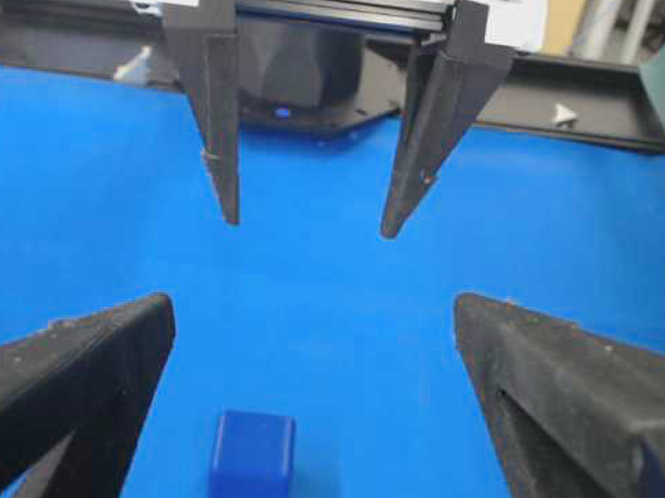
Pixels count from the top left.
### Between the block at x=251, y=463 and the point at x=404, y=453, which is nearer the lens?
the block at x=251, y=463

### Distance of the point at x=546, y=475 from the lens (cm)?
about 12.8 centimeters

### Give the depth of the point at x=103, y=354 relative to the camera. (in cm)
about 12.1 centimeters

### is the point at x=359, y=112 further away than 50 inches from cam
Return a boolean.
false

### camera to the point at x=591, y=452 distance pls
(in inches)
about 4.0 inches

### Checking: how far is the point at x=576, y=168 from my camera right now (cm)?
about 77.0 centimeters

